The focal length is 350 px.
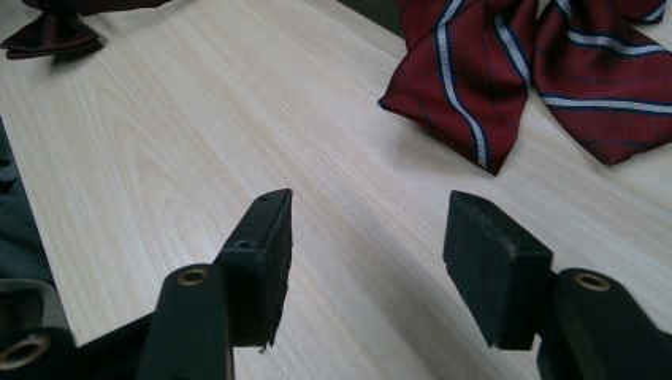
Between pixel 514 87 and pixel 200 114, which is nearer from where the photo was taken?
pixel 514 87

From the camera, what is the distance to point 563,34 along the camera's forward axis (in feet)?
0.52

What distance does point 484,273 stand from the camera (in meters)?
0.08

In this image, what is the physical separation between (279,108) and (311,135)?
0.03 m

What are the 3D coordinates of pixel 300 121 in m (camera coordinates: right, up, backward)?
(-0.019, 0.037, -0.188)

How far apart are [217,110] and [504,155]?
15.8cm

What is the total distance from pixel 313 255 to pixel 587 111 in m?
0.14

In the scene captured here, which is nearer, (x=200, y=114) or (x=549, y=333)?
(x=549, y=333)

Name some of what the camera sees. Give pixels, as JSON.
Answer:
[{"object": "striped red tie", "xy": [476, 87]}, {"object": "bow tie", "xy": [54, 30]}]

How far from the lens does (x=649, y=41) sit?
0.519ft

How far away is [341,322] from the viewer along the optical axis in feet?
0.46

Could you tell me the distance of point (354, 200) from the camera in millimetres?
162

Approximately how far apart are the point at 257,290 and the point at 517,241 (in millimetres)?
54

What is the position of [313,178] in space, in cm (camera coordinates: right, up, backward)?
(-1.1, 0.6, -17.2)

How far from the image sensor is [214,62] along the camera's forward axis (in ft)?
0.73

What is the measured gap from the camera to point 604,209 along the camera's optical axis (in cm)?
13.7

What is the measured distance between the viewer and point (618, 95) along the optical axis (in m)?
0.15

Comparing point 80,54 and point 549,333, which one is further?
point 80,54
